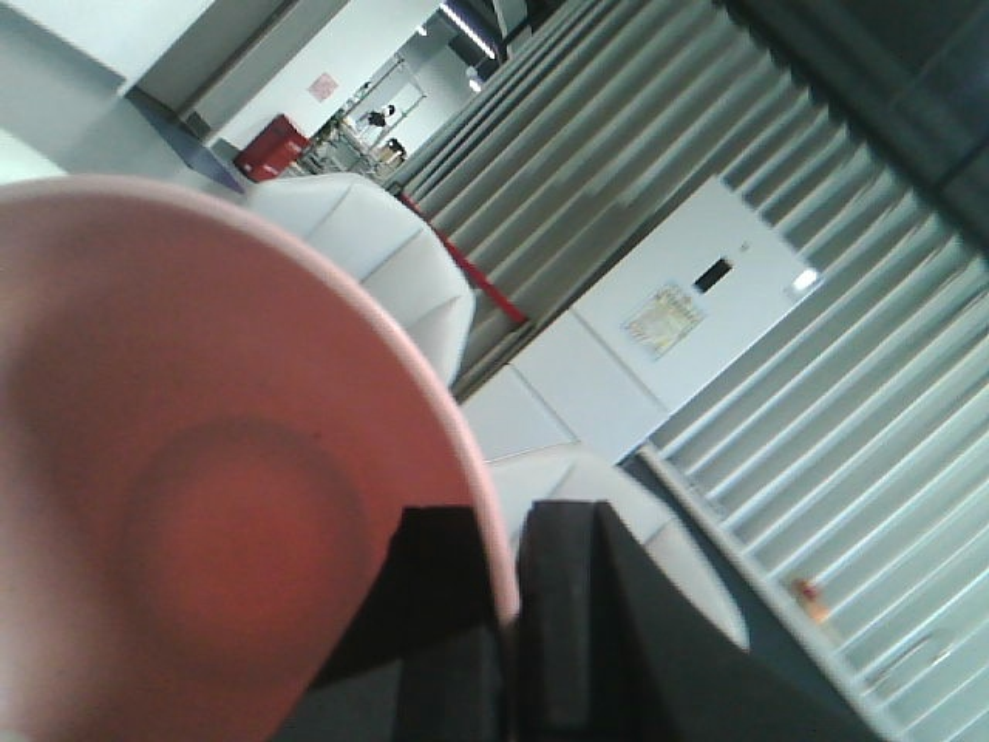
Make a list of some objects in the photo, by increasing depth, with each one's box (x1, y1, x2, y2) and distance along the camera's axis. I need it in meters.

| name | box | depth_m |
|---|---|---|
| white chair | [488, 444, 748, 649] | 1.003 |
| white chair | [244, 173, 474, 383] | 1.426 |
| white cabinet | [465, 179, 816, 461] | 2.895 |

